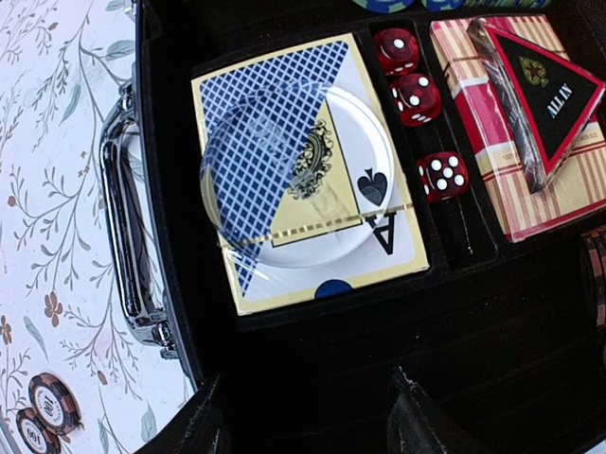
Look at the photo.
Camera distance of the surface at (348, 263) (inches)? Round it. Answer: 4 in
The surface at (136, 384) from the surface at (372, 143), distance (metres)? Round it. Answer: 0.15 m
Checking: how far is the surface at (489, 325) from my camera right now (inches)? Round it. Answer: 4 in
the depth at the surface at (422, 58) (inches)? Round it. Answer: 4 in
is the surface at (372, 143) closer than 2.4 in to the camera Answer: nope
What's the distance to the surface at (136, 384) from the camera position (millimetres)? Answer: 130 mm
